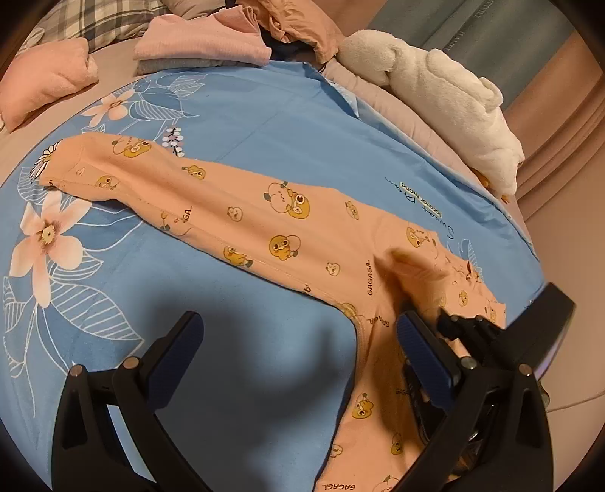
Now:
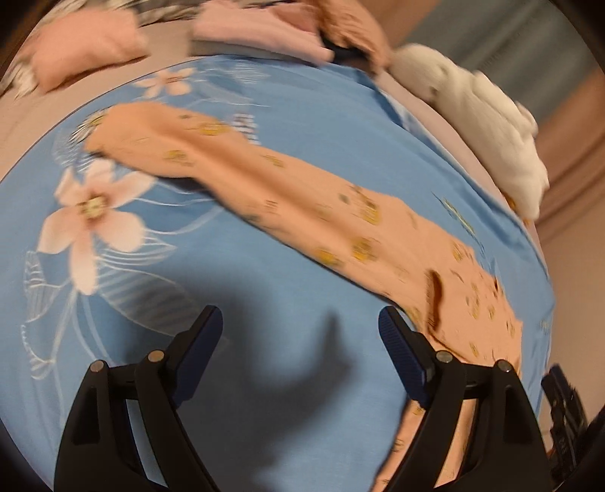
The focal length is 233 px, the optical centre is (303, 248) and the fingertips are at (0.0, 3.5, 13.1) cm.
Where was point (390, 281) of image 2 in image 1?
[315, 276]
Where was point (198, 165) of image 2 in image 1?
[120, 187]
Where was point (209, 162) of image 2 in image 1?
[132, 182]
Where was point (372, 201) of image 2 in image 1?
[300, 195]
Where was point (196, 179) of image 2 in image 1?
[119, 200]
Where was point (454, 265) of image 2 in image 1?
[410, 252]
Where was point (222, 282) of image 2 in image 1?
[140, 289]
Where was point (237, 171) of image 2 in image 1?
[155, 186]
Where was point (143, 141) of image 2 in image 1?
[81, 171]
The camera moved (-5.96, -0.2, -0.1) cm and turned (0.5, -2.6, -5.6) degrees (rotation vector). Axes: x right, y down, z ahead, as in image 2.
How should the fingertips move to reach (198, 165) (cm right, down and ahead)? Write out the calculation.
Match in image 1: (120, 187)
Lens distortion: too large to triangulate
Estimated depth ≈ 15.3 cm
Right of the camera ≈ -7.8 cm
Down from the camera ≈ -6.1 cm
From the fingertips = (right, down, depth) - fingertips = (-7.8, -6.1, 15.3) - (0.0, 3.5, 13.1) = (-7.8, -9.6, 2.2) cm
Between the fingers? no
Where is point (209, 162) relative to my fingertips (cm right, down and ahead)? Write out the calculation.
Match in image 1: (132, 182)
Lens distortion: too large to triangulate
Estimated depth ≈ 15.9 cm
Right of the camera ≈ -7.2 cm
Down from the camera ≈ -6.6 cm
From the fingertips = (right, down, depth) - fingertips = (-7.2, -6.6, 15.9) - (0.0, 3.5, 13.1) = (-7.2, -10.1, 2.8) cm
Between the fingers? no
